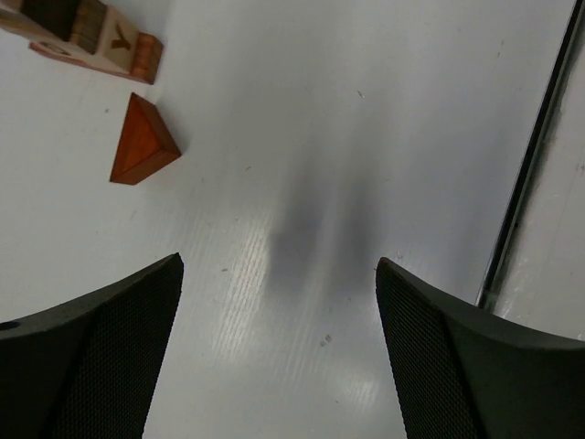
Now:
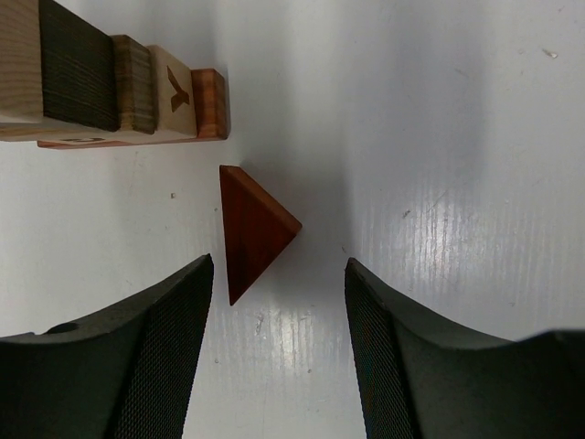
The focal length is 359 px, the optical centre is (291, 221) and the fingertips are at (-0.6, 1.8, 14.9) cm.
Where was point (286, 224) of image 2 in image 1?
[162, 140]
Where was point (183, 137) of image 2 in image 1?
[120, 70]
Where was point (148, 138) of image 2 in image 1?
[96, 62]
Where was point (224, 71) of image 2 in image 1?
[165, 42]
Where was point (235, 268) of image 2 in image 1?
[120, 159]
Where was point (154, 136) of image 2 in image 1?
[97, 60]
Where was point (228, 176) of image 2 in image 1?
[135, 102]
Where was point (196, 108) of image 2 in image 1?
[134, 56]
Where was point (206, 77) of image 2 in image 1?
[147, 39]
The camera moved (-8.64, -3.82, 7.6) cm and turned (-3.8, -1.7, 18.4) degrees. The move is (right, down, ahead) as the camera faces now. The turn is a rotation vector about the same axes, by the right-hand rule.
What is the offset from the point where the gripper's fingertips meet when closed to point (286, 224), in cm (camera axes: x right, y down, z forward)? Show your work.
Same point in image 1: (162, 140)
Lens distortion: small
With the camera's turn undone = (162, 140) rotated by (3.8, 1.7, -18.4) degrees = (149, 160)
Parallax in x = 149 - 286 = -137 px
Pixels from centre = 149 - 291 = -142 px
Depth = (focal length * move right - pixels from centre * move ahead) / parallax = (359 * (-8.64) - (-142) * 7.6) / (-137) = (-3101.76 - (-1079.2)) / (-137) = -2022.56 / (-137) = 14.8 cm
Right of the camera = (x - centre x) * depth / focal length = (286 - 291) * 14.8 / 359 = -0.2 cm
Down from the camera = (y - centre y) * depth / focal length = (224 - 221) * 14.8 / 359 = 0.1 cm
From the fingertips = (right, down, depth) - fingertips = (-0.2, 0.1, 14.8) - (-0.6, 1.8, 14.9) = (0.4, -1.7, -0.1) cm
Would the fingertips close on that exact spot? maybe
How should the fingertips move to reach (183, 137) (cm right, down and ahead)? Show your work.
Same point in image 1: (120, 70)
Lens distortion: small
With the camera's turn undone = (120, 70) rotated by (3.8, 1.7, -18.4) degrees = (86, 106)
Parallax in x = 86 - 183 = -97 px
Pixels from centre = 86 - 291 = -205 px
Depth = (focal length * move right - pixels from centre * move ahead) / parallax = (359 * (-8.64) - (-205) * 7.6) / (-97) = (-3101.76 - (-1558)) / (-97) = -1543.76 / (-97) = 15.9 cm
Right of the camera = (x - centre x) * depth / focal length = (183 - 291) * 15.9 / 359 = -4.8 cm
Down from the camera = (y - centre y) * depth / focal length = (137 - 221) * 15.9 / 359 = -3.7 cm
From the fingertips = (right, down, depth) - fingertips = (-4.8, -3.7, 15.9) - (-0.6, 1.8, 14.9) = (-4.2, -5.5, 1.0) cm
Would the fingertips close on that exact spot? no
